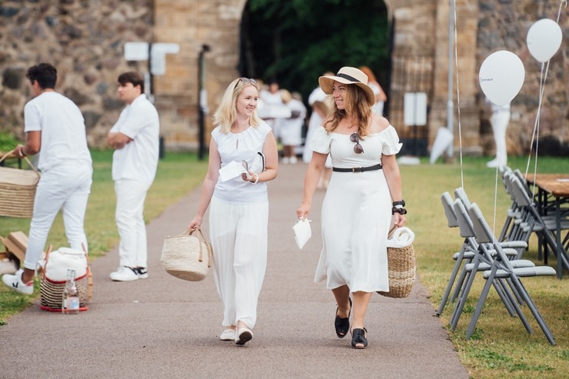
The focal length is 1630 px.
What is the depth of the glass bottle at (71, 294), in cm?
1226.3
